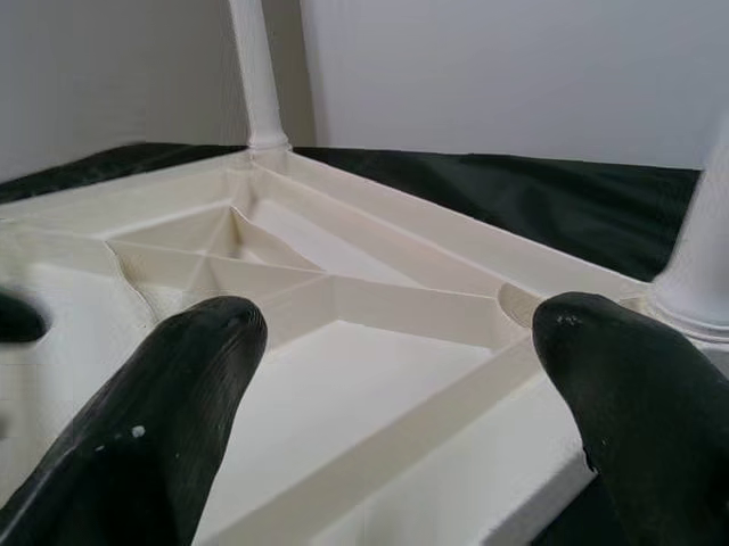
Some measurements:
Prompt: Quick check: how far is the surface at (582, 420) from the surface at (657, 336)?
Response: 2.2 centimeters

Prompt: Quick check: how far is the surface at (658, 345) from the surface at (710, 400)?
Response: 1.1 centimeters

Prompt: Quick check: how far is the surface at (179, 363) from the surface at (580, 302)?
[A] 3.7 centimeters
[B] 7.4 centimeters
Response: [B]

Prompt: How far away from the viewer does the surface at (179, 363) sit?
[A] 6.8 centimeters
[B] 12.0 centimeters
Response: [A]

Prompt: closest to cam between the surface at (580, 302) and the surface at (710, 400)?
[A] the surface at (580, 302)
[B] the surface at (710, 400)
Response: [B]

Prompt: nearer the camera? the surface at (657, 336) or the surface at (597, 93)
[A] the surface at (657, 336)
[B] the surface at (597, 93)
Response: [A]

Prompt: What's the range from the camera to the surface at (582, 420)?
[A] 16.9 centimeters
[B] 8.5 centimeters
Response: [B]

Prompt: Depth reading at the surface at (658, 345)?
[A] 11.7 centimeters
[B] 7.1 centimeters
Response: [B]

